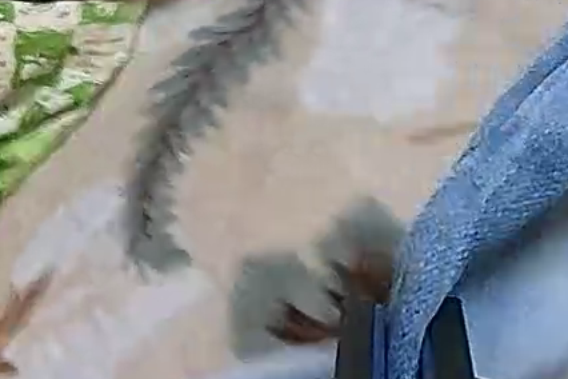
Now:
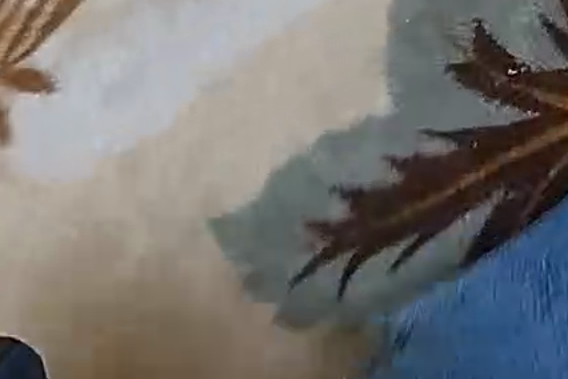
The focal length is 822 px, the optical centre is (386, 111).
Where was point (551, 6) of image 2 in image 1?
[332, 280]
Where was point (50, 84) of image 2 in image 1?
[13, 370]
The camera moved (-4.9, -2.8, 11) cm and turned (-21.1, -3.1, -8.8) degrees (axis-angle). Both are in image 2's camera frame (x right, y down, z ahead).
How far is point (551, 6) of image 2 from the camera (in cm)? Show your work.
Same point in image 1: (332, 280)
Lens distortion: small
Without the rotation = (332, 280) rotated by (21.1, 3.1, 8.8) degrees = (375, -32)
Disparity in x = 375 - 551 = -176 px
Pixels from centre = 375 - 386 = -11 px
Depth = (focal length · move right - pixels from centre · move ahead) / disparity = (822 · (-4.9) - (-11) · 11) / (-176) = (-4027.8 - (-121)) / (-176) = -3906.8 / (-176) = 22.2 cm
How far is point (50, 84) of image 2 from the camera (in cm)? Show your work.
Same point in image 1: (13, 370)
Lens distortion: too large to triangulate
Estimated depth ≈ 24.8 cm
